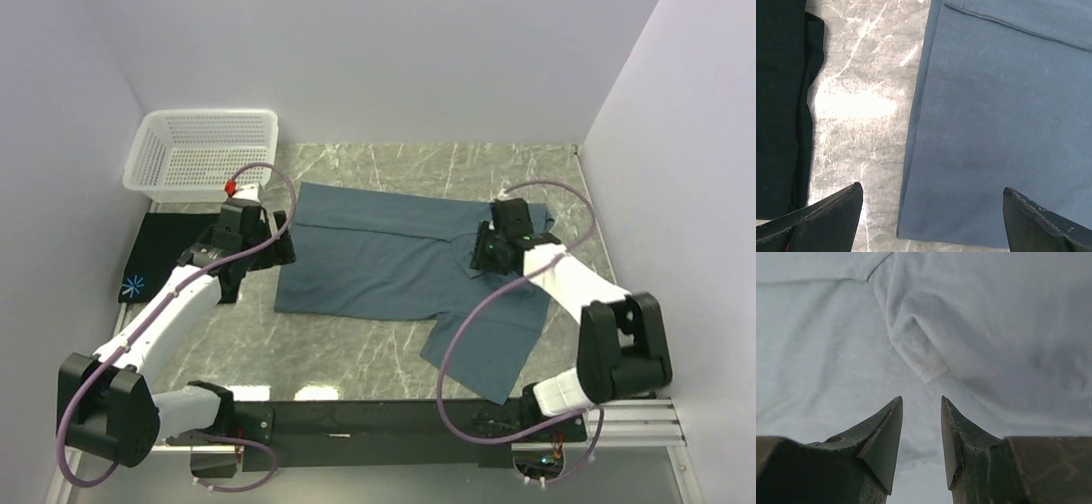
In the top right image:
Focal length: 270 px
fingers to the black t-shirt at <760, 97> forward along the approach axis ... 9.5 cm
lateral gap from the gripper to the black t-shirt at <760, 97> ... 14.6 cm left
